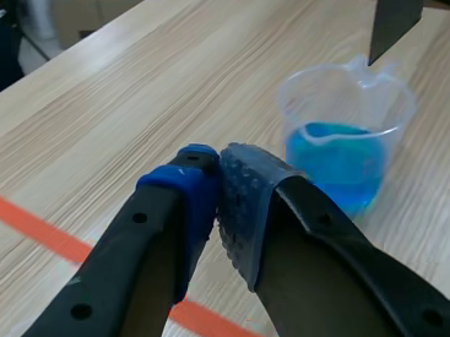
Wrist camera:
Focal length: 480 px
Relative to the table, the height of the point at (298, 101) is 7 cm.
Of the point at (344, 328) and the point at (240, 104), the point at (240, 104) is lower.
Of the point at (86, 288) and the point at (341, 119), the point at (86, 288) is higher.
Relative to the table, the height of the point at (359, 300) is 22 cm.
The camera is 28 cm above the table.
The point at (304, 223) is 22 cm above the table.
